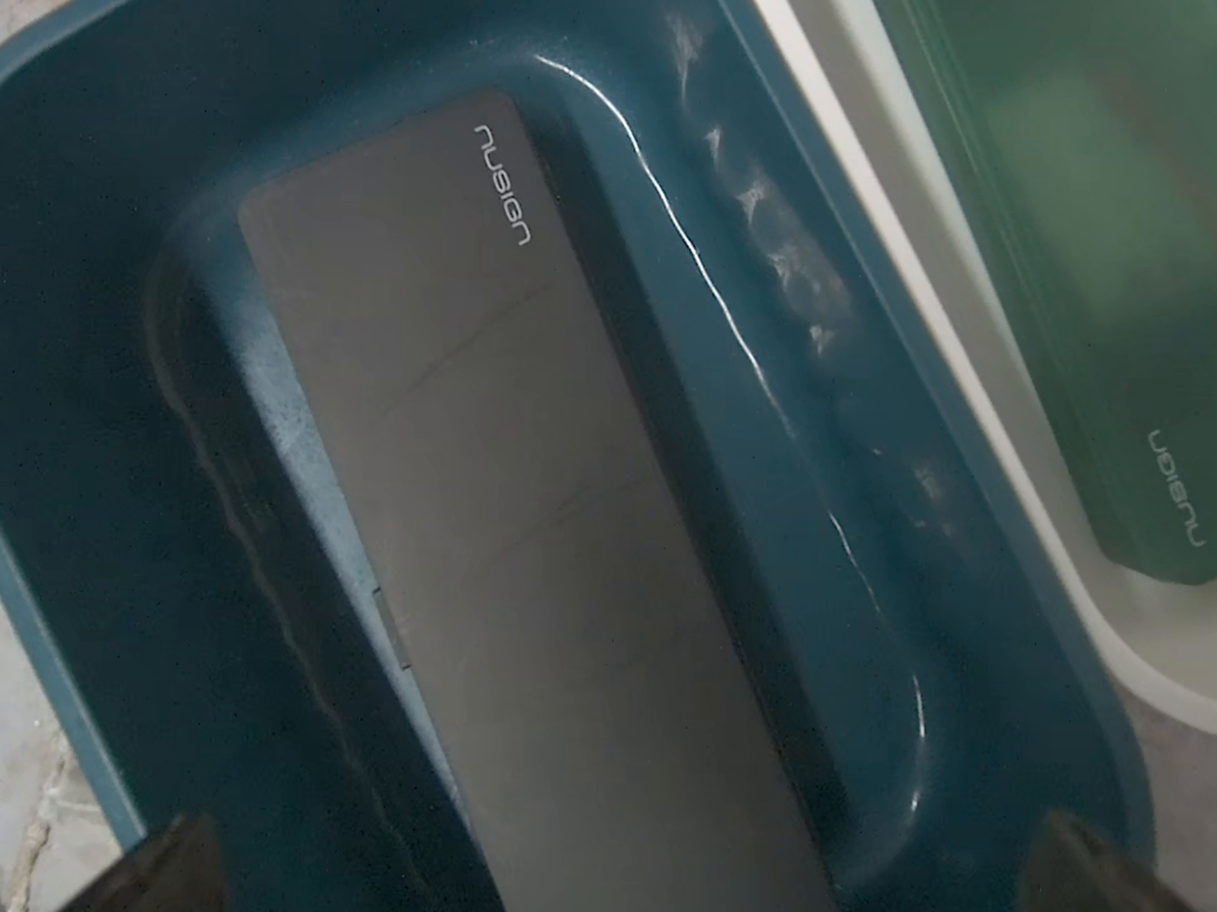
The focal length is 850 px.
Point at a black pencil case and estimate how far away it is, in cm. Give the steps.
Pixel: (548, 576)
Edge pixels: (390, 637), (686, 517)
Size in the image = sqrt((686 - 390)**2 + (637 - 517)**2) = 319 px
Actual size ~ 7.1 cm
Distance = focal length * actual size / size in the image = 850 * 7.1 / 319 = 18.9 cm
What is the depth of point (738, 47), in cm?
16.1
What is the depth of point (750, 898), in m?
0.190
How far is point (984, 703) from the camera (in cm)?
19.6
